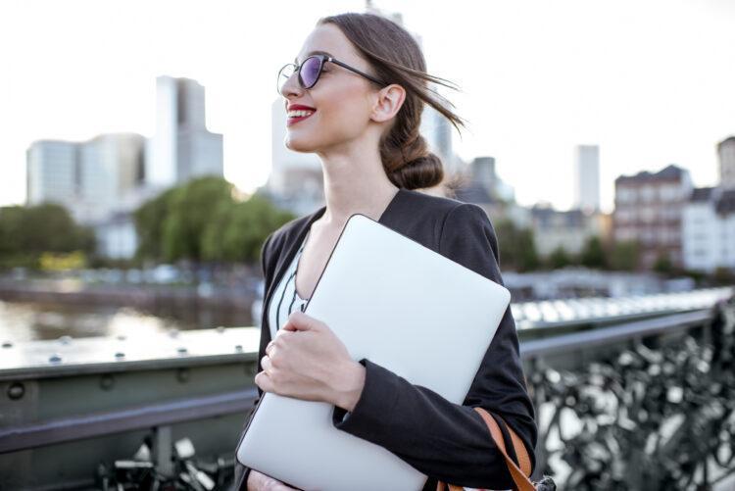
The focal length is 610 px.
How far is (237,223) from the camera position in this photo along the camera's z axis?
53812 mm

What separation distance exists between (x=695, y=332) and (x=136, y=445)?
18.4 feet

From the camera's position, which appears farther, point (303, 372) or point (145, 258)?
point (145, 258)

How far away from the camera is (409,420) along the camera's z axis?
3.55ft

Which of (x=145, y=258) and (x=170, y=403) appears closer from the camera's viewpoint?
(x=170, y=403)

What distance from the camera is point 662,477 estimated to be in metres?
3.98

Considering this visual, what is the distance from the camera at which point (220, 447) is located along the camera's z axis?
231 cm

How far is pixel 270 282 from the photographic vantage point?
68.7 inches

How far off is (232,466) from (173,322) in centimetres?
4195

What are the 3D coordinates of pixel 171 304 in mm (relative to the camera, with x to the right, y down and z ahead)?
(-16999, 5087, 52906)

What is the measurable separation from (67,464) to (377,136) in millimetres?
1381

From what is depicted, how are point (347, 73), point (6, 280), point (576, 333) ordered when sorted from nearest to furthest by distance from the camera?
point (347, 73) → point (576, 333) → point (6, 280)

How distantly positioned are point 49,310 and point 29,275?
30.7 meters

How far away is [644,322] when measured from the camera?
4.80 m

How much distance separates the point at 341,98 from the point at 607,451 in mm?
2959

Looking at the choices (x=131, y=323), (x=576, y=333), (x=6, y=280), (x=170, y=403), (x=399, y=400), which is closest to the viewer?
(x=399, y=400)

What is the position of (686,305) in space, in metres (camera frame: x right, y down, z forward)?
(3.47, 0.65, 6.64)

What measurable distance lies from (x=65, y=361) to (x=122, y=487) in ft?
1.39

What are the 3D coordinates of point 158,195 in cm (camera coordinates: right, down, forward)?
(-2288, -547, 6688)

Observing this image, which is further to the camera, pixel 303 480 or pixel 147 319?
pixel 147 319

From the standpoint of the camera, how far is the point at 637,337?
14.8 ft

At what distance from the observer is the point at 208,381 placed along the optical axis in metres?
2.35

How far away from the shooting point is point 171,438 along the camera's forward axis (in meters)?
2.09
